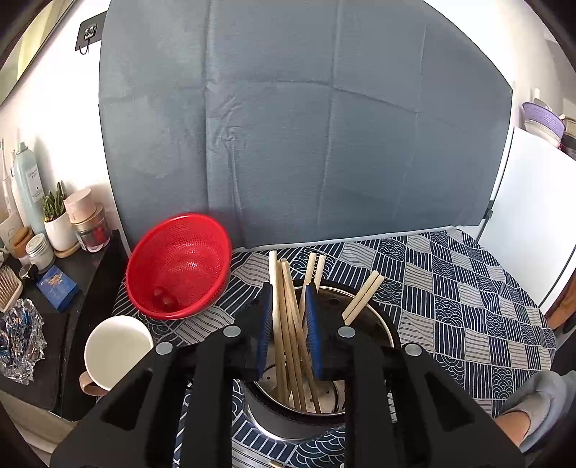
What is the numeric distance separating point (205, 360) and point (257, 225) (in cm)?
35.7

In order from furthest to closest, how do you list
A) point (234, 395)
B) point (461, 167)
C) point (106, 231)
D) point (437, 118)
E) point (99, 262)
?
point (461, 167) > point (437, 118) > point (106, 231) > point (99, 262) > point (234, 395)

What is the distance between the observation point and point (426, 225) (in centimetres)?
55.5

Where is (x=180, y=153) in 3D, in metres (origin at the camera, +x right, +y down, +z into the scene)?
(-0.165, -0.125, 0.299)

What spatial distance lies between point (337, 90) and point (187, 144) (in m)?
0.25

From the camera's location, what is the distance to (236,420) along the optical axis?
17.8 cm

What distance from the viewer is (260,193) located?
375mm

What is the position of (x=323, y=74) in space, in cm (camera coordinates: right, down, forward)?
(5.6, -25.0, 27.9)

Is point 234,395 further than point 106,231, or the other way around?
point 106,231

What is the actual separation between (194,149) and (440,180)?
568 mm

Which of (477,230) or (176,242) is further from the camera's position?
(477,230)

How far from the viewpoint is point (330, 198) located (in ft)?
1.37

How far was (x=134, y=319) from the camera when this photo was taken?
0.20 meters

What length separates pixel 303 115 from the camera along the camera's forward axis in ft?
1.02

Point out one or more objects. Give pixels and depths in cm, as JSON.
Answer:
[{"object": "chopsticks", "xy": [288, 342], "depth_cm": 11.0}, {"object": "holder", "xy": [367, 324], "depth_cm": 14.8}]

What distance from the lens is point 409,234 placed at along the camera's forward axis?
1.785 ft

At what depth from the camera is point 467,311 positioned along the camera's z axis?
1.067ft

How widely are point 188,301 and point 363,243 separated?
383 mm
